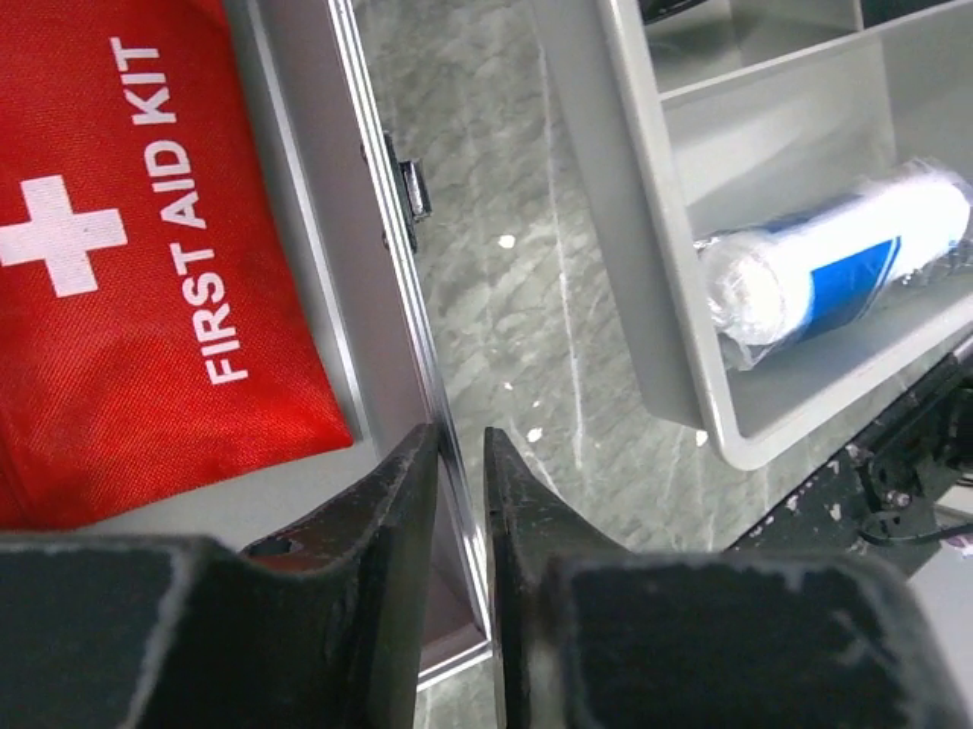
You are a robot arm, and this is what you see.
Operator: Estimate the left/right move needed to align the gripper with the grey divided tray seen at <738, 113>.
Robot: right 7.3 cm
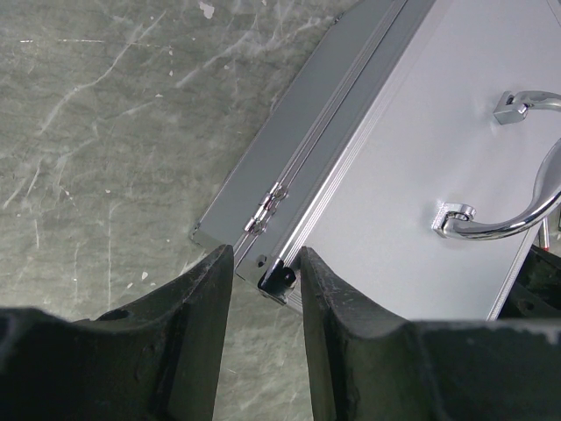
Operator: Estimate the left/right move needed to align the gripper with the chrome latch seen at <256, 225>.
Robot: left 1.3 cm
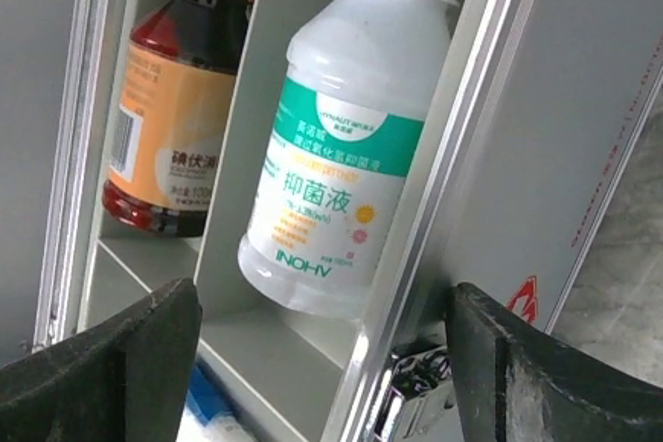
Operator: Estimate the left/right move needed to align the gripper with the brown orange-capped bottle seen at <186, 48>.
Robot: left 5.1 cm
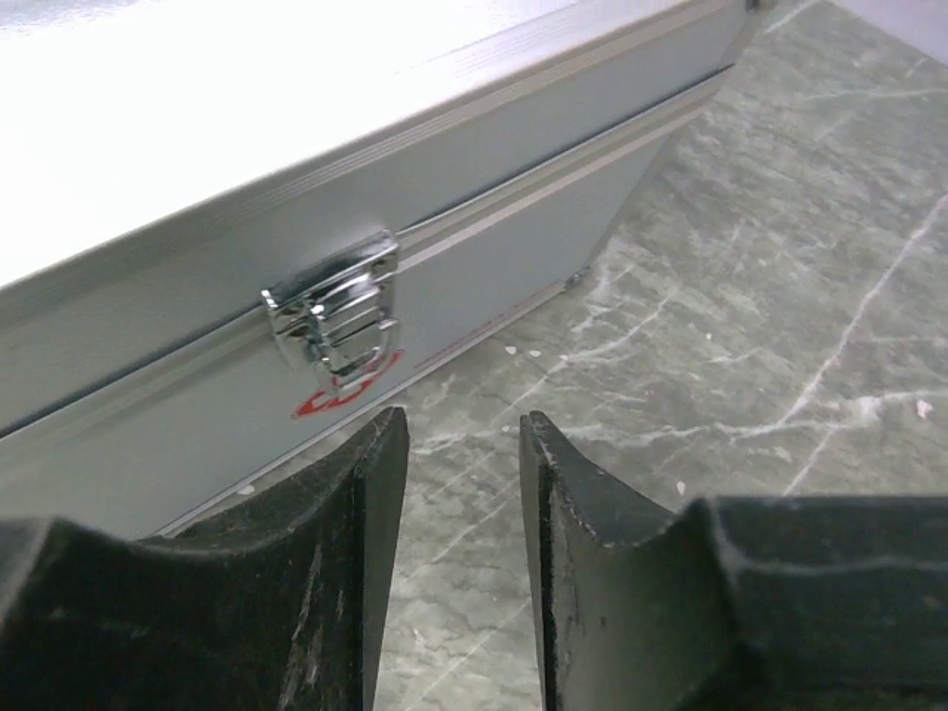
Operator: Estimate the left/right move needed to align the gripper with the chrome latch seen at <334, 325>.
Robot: left 2.9 cm
